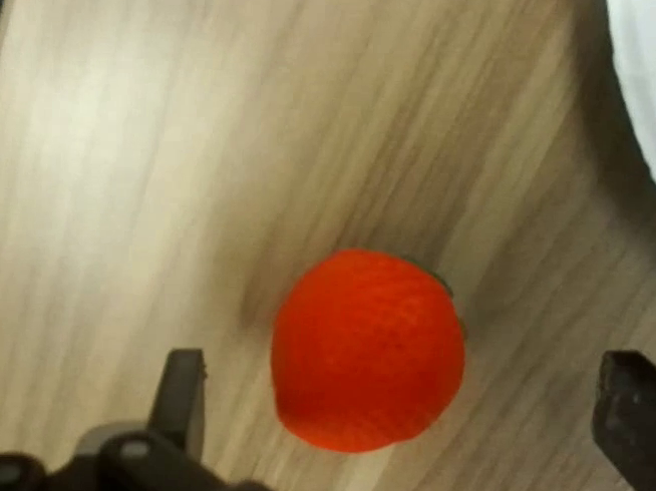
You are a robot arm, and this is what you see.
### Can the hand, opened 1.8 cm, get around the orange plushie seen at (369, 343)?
no

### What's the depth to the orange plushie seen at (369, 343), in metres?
0.146 m from the camera.

